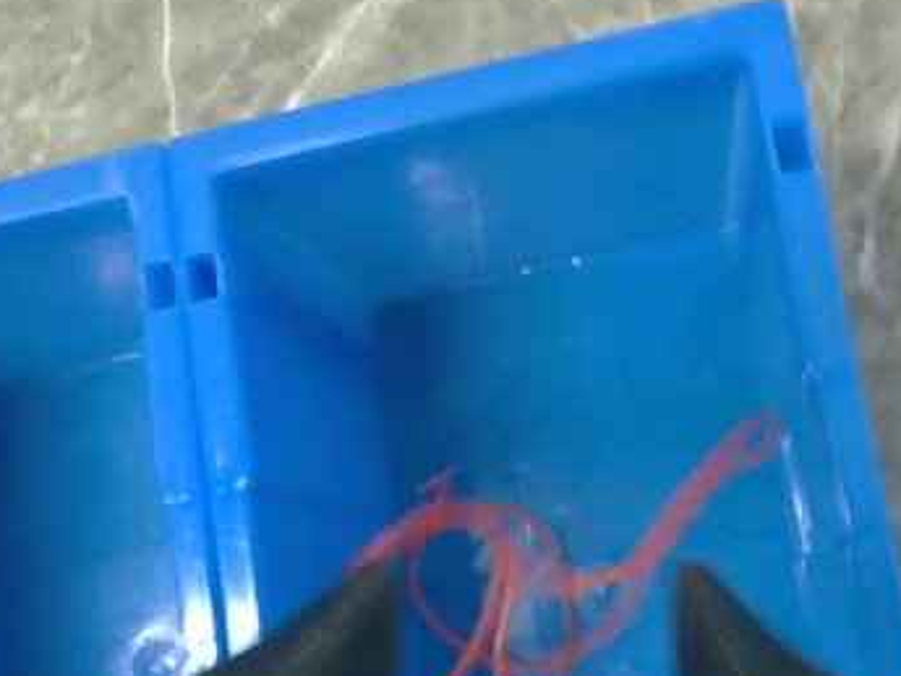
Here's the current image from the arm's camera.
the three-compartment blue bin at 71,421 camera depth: 36.2 cm.
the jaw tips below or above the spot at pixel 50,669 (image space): Above.
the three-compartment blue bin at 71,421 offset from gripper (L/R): 17.3 cm left.
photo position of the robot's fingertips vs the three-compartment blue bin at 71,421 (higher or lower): Lower.
